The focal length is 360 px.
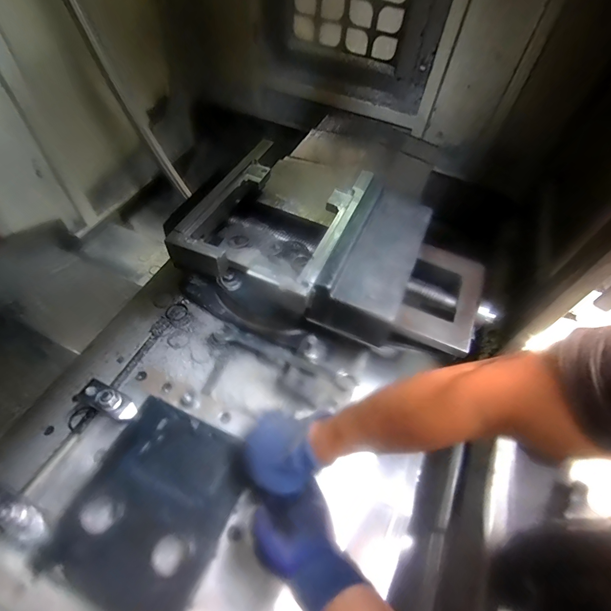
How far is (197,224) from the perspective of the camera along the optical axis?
0.62m

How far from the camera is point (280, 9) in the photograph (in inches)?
53.27

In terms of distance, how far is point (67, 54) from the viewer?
3.449ft

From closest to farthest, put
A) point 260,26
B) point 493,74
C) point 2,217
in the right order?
1. point 2,217
2. point 493,74
3. point 260,26

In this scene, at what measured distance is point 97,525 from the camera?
48.4cm

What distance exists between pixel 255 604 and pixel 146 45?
5.970ft

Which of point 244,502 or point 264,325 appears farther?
point 264,325

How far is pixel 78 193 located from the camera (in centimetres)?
129.4

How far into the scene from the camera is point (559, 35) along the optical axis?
112.7 cm

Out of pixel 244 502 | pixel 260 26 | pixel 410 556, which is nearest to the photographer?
pixel 244 502

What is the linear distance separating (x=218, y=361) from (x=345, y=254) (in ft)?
1.03

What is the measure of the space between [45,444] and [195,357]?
26.8 cm

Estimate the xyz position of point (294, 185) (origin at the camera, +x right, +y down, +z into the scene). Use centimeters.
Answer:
(-3.7, -40.9, 122.1)

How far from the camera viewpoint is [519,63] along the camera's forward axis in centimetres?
120.8

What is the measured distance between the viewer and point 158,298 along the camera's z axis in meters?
0.75

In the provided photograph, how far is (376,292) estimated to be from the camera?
1.910 feet

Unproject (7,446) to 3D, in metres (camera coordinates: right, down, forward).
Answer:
(-0.466, 0.221, 0.559)

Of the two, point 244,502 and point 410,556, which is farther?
point 410,556

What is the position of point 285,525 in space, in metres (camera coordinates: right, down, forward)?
(-0.024, 0.260, 0.423)

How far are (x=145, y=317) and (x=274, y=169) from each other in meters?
0.71

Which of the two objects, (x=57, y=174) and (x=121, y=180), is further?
(x=121, y=180)

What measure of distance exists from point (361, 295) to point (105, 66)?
40.35 inches

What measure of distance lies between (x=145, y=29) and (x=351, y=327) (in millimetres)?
1530
